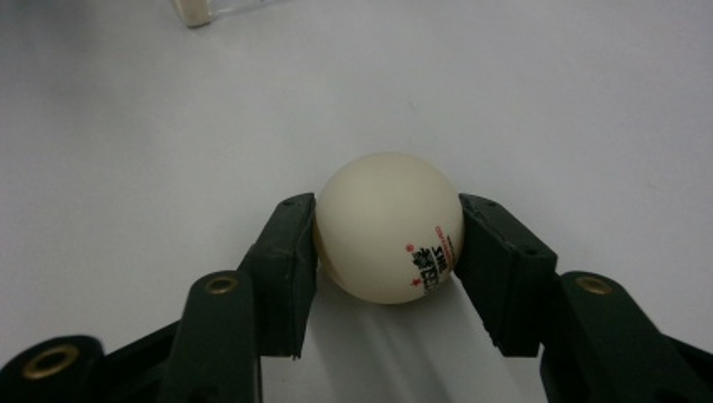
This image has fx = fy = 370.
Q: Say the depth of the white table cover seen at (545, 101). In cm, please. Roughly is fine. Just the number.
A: 14
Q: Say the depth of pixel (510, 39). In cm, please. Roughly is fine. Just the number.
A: 16
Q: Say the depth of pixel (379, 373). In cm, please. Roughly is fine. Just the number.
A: 10
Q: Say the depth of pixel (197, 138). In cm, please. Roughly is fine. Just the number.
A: 13
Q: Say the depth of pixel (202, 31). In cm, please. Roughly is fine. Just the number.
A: 15
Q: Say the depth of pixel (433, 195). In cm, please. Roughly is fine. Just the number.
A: 8
